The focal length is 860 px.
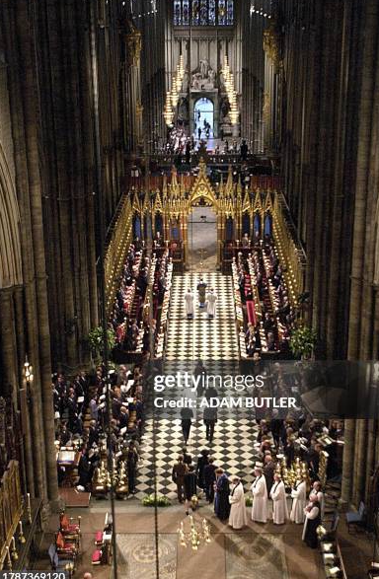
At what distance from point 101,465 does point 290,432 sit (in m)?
4.10

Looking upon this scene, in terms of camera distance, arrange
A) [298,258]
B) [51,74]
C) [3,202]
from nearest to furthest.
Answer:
[3,202] < [51,74] < [298,258]

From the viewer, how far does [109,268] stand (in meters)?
26.2

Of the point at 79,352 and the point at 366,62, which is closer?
the point at 366,62

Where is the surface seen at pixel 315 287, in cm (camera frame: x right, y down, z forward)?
(326, -5, 2240)

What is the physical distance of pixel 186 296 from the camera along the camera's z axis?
89.5 feet

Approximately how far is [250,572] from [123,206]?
753 inches

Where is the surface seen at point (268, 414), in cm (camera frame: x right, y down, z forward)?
(181, 286, 1973)

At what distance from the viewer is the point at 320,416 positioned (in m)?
19.1

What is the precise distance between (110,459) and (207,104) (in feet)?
175

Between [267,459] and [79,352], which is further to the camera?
[79,352]

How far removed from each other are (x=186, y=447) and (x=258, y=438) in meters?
1.66

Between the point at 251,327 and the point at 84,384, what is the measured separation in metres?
5.30

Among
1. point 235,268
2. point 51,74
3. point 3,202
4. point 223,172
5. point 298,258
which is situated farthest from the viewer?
point 223,172

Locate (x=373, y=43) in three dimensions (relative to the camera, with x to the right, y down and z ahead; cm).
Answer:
(328, -439, 1541)

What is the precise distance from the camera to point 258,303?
26.6m

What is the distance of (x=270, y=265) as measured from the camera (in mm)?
29835

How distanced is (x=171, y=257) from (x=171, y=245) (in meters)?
0.49

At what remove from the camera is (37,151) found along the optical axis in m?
15.4

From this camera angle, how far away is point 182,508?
17206 millimetres

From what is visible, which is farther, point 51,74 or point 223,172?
point 223,172

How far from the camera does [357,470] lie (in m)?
16.4

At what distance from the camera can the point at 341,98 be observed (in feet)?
64.4
